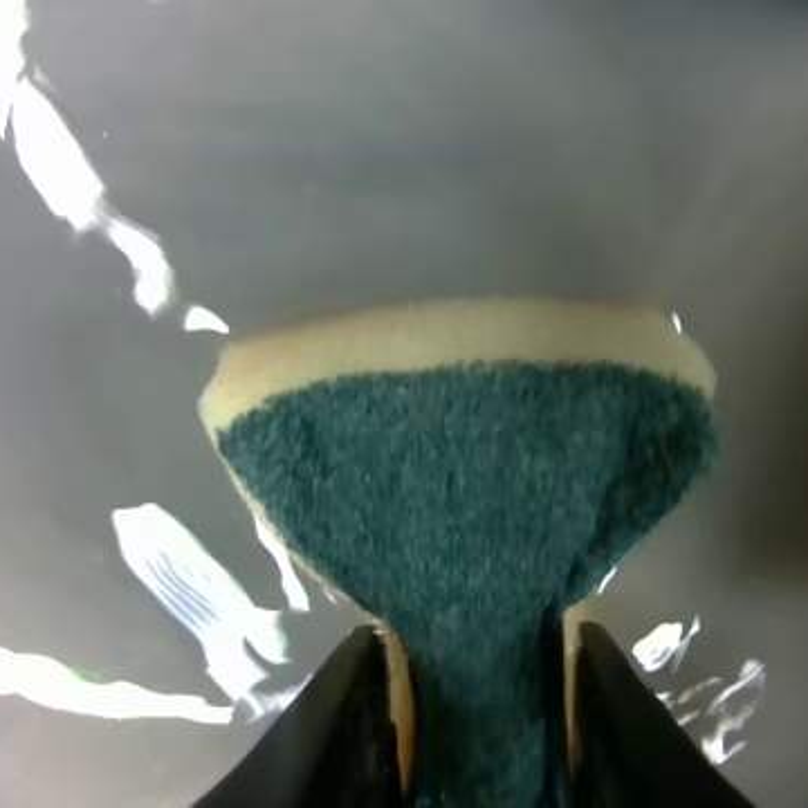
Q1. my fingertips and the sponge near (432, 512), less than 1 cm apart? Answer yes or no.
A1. No.

